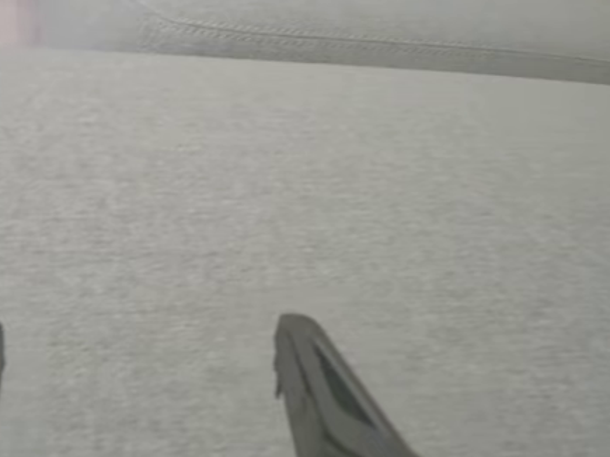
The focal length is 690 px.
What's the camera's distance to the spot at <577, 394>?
19.3 cm
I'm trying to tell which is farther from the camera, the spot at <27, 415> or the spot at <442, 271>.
the spot at <442, 271>
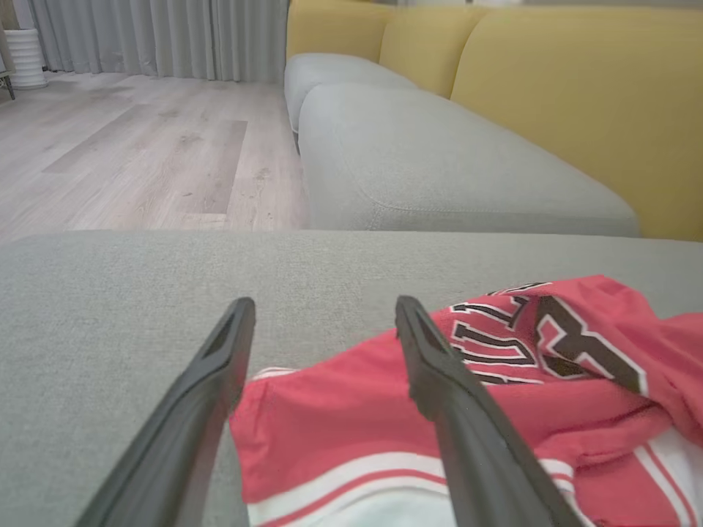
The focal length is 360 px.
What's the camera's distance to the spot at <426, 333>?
9.0 cm
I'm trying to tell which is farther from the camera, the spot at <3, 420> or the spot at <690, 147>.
the spot at <690, 147>
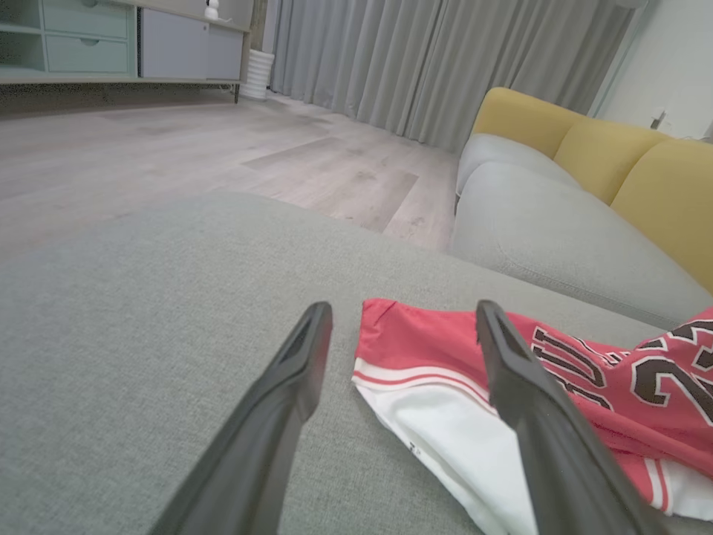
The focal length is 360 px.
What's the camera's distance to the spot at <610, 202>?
150.5 cm
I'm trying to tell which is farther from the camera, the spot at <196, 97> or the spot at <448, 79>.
the spot at <448, 79>
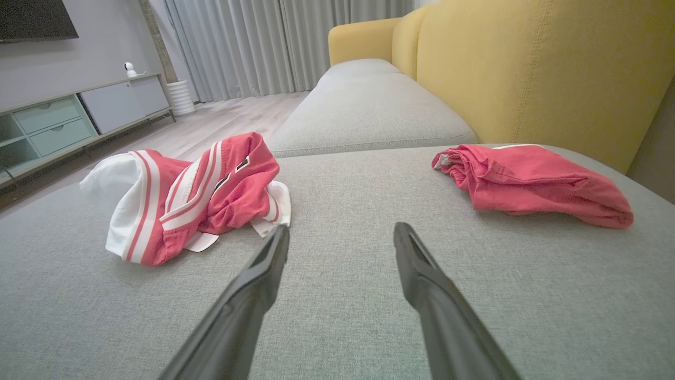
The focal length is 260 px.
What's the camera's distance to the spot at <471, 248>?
23.6 cm
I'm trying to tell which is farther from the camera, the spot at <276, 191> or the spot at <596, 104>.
the spot at <596, 104>
